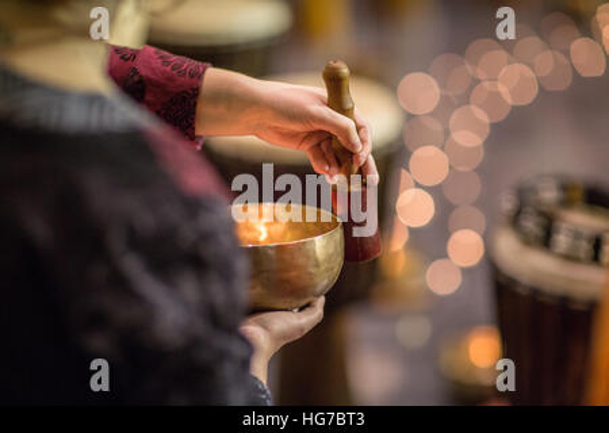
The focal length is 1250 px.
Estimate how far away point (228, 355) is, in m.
1.008
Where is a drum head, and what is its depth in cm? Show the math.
Position in the image: (364, 103)
Endpoints: (210, 149), (398, 104)
Size in the image = √((398 − 210)² + (149 − 104)²) = 193 px
Real size ≈ 32.9 cm
Depth = focal length × real size / size in the image = 1250 × 32.9 / 193 = 213.1 cm
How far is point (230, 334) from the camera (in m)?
1.018
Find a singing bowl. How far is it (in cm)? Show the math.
Position in the image: (291, 257)
Endpoints: (249, 306), (332, 214)
Size in the image = √((332 − 249)² + (306 − 214)²) = 124 px
Real size ≈ 12.2 cm
Depth = focal length × real size / size in the image = 1250 × 12.2 / 124 = 123.0 cm
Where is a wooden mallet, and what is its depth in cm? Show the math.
Position in the image: (347, 169)
Endpoints: (333, 61), (362, 260)
Size in the image = √((362 − 333)² + (260 − 61)²) = 201 px
Real size ≈ 20.9 cm
Depth = focal length × real size / size in the image = 1250 × 20.9 / 201 = 130.0 cm
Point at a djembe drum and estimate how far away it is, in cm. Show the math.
Position in the image: (353, 278)
Endpoints: (316, 402), (318, 72)
Size in the image = √((318 − 316)² + (402 − 72)²) = 330 px
Real size ≈ 58.1 cm
Depth = focal length × real size / size in the image = 1250 × 58.1 / 330 = 220.1 cm
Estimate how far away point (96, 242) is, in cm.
96.7
